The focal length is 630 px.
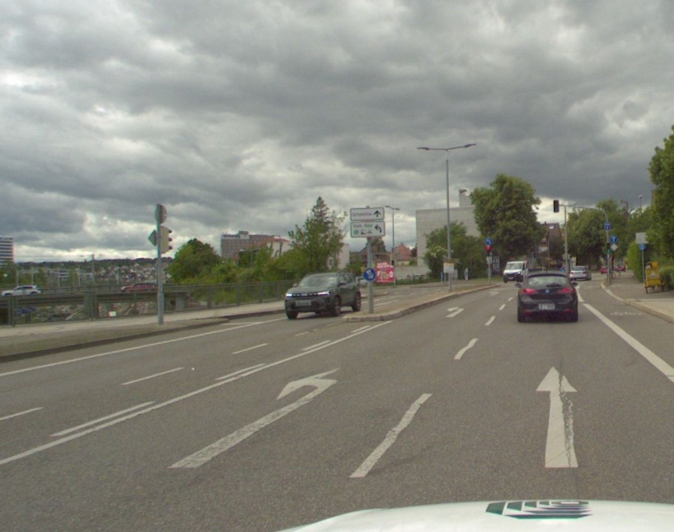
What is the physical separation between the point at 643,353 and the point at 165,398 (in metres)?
7.44

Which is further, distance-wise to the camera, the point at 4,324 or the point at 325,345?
the point at 4,324

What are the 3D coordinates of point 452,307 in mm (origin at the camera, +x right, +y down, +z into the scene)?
(4678, 1651, 25163)

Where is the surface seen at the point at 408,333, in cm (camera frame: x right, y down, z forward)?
(181, 163, 1560)

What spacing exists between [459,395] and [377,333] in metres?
8.55

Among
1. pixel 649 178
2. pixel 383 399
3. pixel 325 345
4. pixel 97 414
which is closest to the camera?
pixel 383 399

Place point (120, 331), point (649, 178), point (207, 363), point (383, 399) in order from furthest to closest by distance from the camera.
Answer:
point (649, 178) > point (120, 331) > point (207, 363) > point (383, 399)

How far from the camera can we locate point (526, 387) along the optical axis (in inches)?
307

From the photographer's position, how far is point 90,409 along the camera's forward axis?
8829 millimetres

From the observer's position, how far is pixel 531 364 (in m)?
9.67

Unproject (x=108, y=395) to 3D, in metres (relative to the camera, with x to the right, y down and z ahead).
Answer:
(-2.86, 1.71, 9.78)

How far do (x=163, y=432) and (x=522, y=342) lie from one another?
8.00m

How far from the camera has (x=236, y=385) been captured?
9.55 metres

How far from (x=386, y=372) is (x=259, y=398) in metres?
2.13

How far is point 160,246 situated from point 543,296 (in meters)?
12.8

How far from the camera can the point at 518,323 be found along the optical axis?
16658 millimetres

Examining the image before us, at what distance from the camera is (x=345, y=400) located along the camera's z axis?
25.6ft

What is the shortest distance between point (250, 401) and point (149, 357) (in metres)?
7.12

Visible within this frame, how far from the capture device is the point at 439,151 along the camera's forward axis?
35.9m

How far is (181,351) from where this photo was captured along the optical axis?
1572cm

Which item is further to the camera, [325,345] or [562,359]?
[325,345]

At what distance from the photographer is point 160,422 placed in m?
7.50
